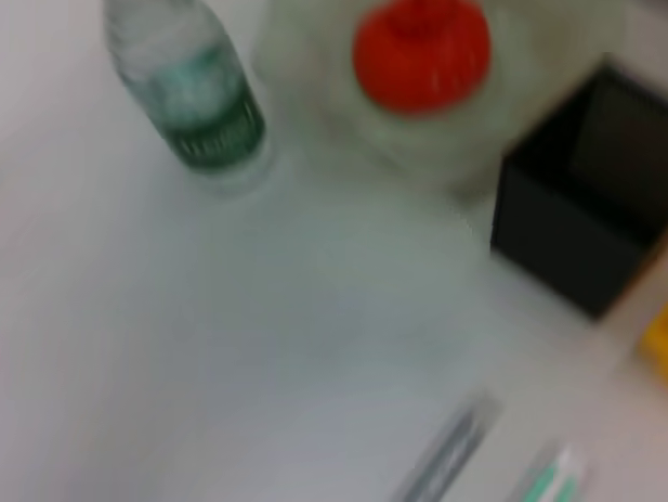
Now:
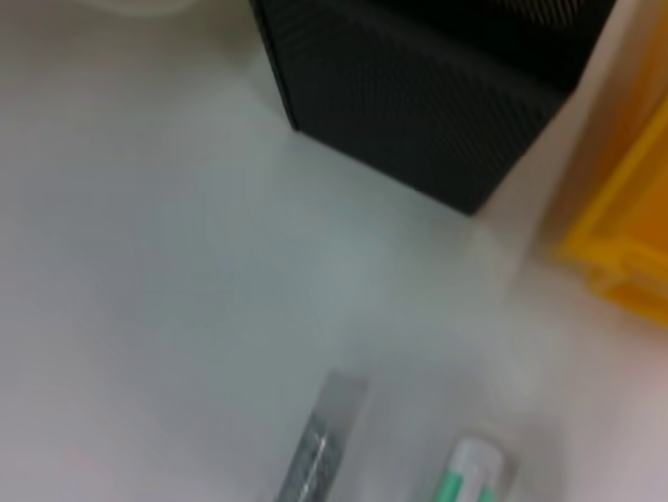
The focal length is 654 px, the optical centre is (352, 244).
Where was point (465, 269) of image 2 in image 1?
[583, 353]
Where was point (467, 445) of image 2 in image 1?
[562, 458]
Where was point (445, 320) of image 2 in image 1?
[564, 380]
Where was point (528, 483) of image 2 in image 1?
[598, 494]
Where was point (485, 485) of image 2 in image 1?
[569, 485]
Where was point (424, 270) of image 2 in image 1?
[557, 347]
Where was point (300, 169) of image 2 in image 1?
[492, 270]
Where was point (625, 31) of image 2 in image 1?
out of view
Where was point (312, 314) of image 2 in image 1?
[481, 354]
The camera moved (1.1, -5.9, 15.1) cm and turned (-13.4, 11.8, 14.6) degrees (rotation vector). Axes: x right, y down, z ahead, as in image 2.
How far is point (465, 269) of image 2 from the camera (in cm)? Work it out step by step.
Same point in image 1: (583, 353)
Lens distortion: small
Corrected for the turn = (583, 353) rotated by (13.4, -11.8, -14.6) degrees = (440, 157)
Disparity in y = 157 − 269 = -112 px
Pixels from centre = 157 − 244 = -87 px
Depth = (focal length × move down − pixels from centre × move ahead) / disparity = (654 × (-5.9) − (-87) × 15.1) / (-112) = (-3858.6 − (-1313.7)) / (-112) = -2544.9 / (-112) = 22.7 cm
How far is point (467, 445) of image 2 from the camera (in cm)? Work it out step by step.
Same point in image 1: (562, 458)
Lens distortion: small
Corrected for the turn = (562, 458) rotated by (13.4, -11.8, -14.6) degrees = (441, 255)
Disparity in y = 255 − 445 = -190 px
Pixels from centre = 255 − 244 = 11 px
Depth = (focal length × move down − pixels from centre × move ahead) / disparity = (654 × (-5.9) − 11 × 15.1) / (-190) = (-3858.6 − 166.1) / (-190) = -4024.7 / (-190) = 21.2 cm
